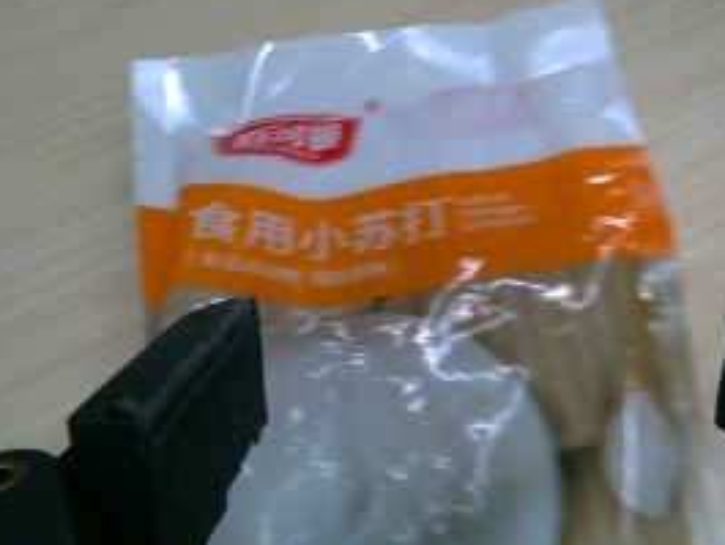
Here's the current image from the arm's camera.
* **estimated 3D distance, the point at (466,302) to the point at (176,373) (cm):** 9.1
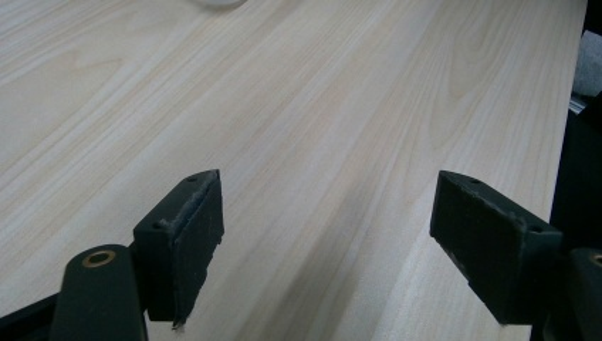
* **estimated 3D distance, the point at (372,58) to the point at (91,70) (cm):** 15.7
